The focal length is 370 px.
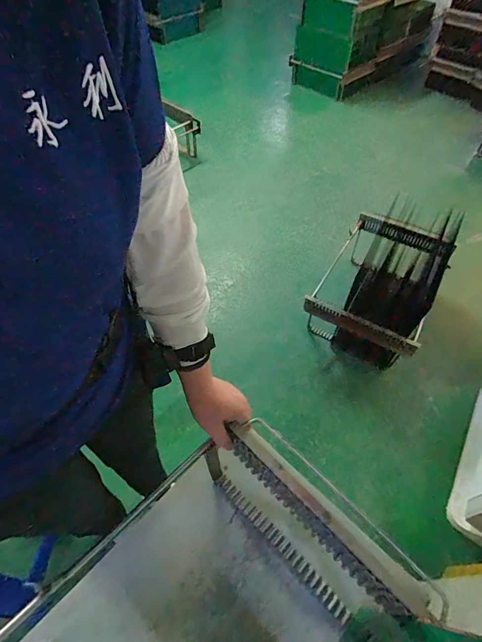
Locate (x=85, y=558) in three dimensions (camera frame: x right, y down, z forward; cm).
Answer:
(-21.2, 32.5, 50.6)

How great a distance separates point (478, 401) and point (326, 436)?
0.569m

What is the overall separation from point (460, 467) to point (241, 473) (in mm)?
974

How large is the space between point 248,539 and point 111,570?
0.245 meters

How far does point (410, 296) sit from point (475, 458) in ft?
2.017

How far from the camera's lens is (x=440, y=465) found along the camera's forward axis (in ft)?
4.185

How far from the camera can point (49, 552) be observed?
0.487 metres

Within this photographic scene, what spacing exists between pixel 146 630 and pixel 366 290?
1384 millimetres

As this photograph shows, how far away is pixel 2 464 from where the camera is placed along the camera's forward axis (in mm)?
321

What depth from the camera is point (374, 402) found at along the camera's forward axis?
1404 mm

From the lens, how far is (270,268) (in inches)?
73.20

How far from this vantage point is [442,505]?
1175 mm

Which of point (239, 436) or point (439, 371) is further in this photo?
point (439, 371)

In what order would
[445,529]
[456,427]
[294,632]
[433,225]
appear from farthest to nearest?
[433,225] > [456,427] > [445,529] > [294,632]

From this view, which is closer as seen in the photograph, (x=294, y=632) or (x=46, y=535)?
(x=46, y=535)

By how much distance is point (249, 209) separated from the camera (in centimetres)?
211.9

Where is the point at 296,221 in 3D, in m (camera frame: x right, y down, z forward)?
(0.304, -0.542, 2.020)

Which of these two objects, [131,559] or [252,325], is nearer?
[131,559]

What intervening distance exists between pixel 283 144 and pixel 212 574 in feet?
8.807

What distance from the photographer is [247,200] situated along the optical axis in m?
2.160

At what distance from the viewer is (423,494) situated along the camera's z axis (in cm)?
120.9

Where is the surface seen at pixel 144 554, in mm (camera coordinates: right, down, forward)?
(-173, 418, 662)

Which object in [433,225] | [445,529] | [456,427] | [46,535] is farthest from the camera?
[433,225]
